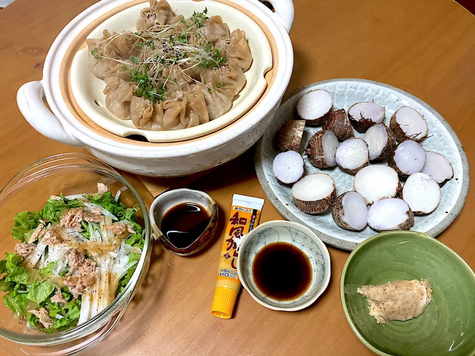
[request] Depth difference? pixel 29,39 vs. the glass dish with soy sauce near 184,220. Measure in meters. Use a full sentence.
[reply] The depth offset of pixel 29,39 relative to the glass dish with soy sauce near 184,220 is 0.128 m.
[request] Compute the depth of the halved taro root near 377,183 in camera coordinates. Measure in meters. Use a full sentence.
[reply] Relative to the camera, the halved taro root near 377,183 sits at a depth of 0.495 m.
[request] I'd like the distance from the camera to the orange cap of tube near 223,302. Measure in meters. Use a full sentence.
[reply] The range from the camera to the orange cap of tube near 223,302 is 0.441 m.
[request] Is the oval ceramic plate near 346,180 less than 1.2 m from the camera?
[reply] yes
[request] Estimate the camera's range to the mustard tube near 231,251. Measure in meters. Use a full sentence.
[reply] In this image, the depth of the mustard tube near 231,251 is roughly 0.467 m.
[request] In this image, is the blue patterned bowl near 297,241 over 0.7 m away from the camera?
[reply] no
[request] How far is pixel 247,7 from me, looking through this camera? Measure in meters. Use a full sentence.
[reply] From the viewpoint of this photo, pixel 247,7 is 0.484 m away.
